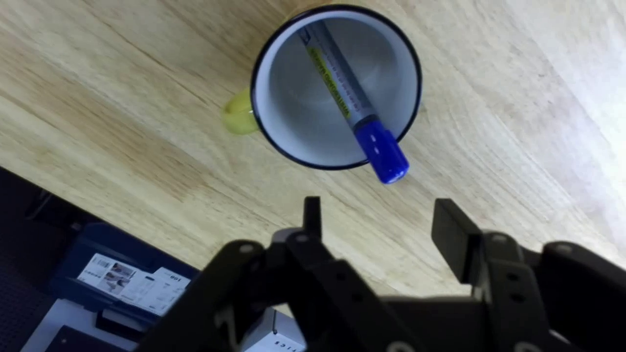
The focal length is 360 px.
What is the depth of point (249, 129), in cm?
22.8
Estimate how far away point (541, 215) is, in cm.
36.5
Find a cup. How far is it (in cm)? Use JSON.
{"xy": [285, 106], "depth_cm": 25.1}
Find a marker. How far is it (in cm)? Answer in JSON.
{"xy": [377, 141], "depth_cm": 19.5}
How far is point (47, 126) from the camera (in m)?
0.304
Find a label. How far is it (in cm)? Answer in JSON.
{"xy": [148, 290], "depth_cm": 75.1}
